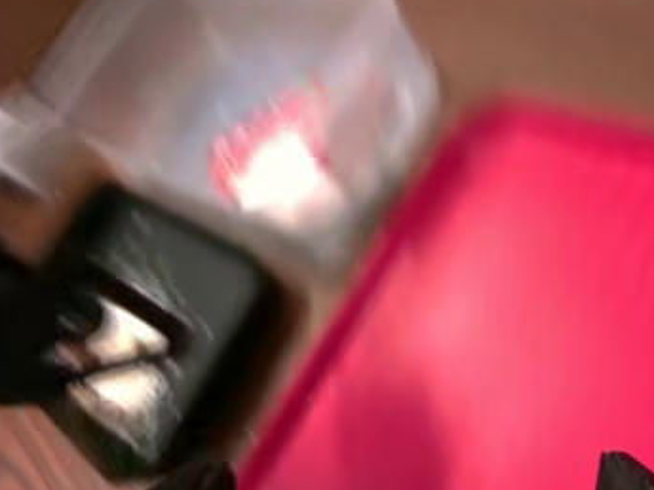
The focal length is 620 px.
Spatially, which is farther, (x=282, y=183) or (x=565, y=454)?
(x=282, y=183)

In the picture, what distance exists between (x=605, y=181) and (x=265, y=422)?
268 mm

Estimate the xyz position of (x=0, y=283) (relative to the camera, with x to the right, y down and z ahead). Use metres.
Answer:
(-0.139, 0.017, 0.287)

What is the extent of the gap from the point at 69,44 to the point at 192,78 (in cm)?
28.0

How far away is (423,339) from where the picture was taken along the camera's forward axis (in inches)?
15.03

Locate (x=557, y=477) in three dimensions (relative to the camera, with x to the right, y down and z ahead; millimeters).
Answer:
(120, 122, 306)

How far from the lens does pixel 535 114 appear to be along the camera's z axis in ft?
1.299

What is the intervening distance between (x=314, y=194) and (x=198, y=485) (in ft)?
1.089

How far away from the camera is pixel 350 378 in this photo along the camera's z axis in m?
0.400

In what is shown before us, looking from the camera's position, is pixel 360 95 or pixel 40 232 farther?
pixel 40 232

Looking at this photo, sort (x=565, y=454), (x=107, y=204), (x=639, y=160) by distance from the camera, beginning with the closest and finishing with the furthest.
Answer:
(x=565, y=454), (x=639, y=160), (x=107, y=204)

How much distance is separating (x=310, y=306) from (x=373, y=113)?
0.142 metres

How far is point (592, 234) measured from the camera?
348mm

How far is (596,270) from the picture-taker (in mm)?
338

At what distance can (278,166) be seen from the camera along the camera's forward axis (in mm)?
382

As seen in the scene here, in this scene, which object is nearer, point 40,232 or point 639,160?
point 639,160

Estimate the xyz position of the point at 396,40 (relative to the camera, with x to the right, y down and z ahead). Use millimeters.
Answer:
(47, -135, 407)

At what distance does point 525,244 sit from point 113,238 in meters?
0.391

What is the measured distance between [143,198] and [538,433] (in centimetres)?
39.7

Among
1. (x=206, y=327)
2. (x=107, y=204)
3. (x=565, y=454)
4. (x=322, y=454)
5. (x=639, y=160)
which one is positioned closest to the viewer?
(x=565, y=454)

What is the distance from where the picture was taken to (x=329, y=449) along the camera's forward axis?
1.272ft

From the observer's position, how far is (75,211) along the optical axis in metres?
0.607

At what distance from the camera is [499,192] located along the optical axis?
39.5 centimetres
